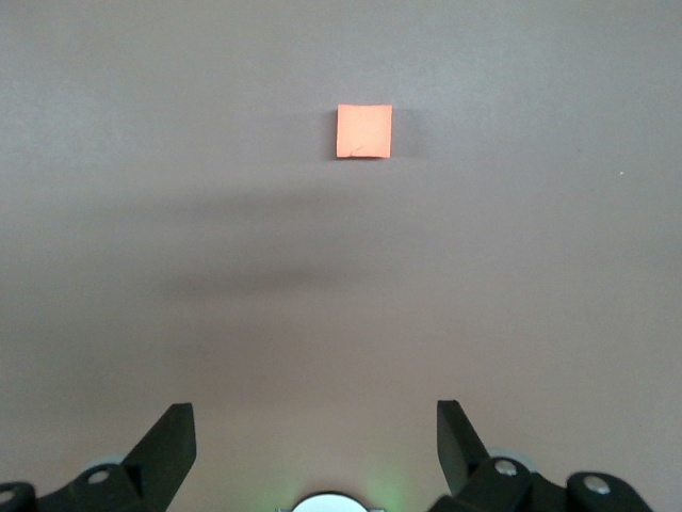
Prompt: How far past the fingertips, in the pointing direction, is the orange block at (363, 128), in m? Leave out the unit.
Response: 0.365

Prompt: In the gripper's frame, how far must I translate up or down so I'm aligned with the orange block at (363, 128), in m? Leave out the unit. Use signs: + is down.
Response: -0.177

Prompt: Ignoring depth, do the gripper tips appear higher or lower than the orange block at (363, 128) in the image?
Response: lower

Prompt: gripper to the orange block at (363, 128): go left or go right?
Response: right

